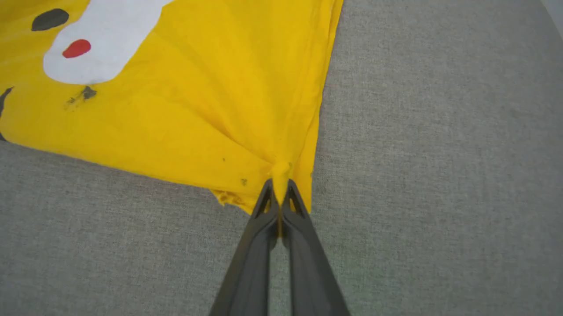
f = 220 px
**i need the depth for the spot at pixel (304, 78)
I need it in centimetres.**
15.5 centimetres

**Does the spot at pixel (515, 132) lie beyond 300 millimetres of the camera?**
no

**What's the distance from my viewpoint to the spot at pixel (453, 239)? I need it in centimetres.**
13.7 centimetres

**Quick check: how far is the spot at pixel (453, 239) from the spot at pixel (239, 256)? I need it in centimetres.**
14.7 centimetres

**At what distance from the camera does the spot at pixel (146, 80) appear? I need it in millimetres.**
150 millimetres

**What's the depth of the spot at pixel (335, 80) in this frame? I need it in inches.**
6.5 inches

